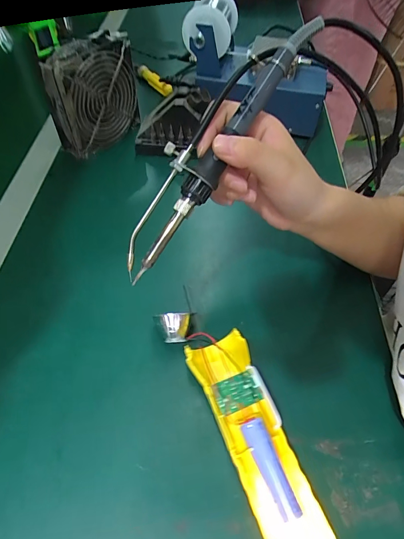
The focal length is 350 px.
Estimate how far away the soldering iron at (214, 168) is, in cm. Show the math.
Edge pixels: (317, 16), (132, 285)
Physical size across the view: about 21.7 cm
Apparent size = sqrt((317 - 132)^2 + (285 - 16)^2) = 326 px
Distance from the camera = focal length * physical size / apparent size = 350 * 21.7 / 326 = 23.3 cm
